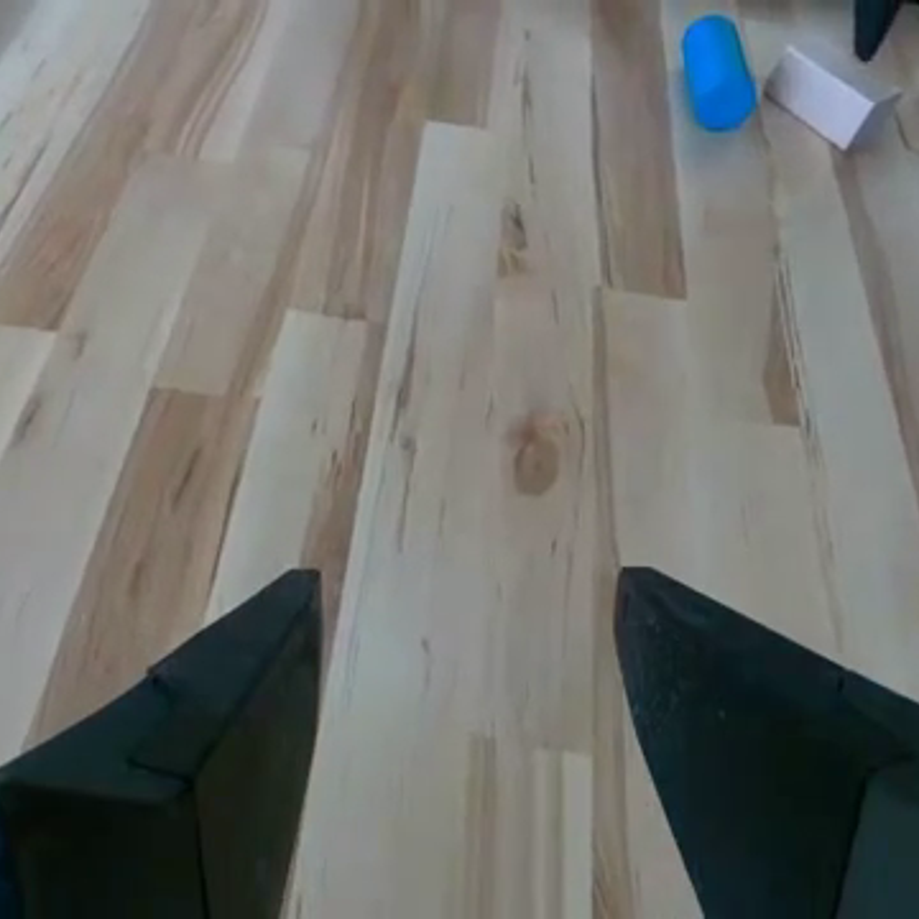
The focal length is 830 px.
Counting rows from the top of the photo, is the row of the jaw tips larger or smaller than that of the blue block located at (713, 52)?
The row number is larger for the jaw tips.
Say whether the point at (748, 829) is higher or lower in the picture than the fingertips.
In the picture, the point at (748, 829) appears lower than the fingertips.
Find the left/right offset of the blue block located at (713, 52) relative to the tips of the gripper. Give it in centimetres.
15.5cm right or so.
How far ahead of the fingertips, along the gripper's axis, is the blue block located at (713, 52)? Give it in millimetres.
396mm along the approach axis.
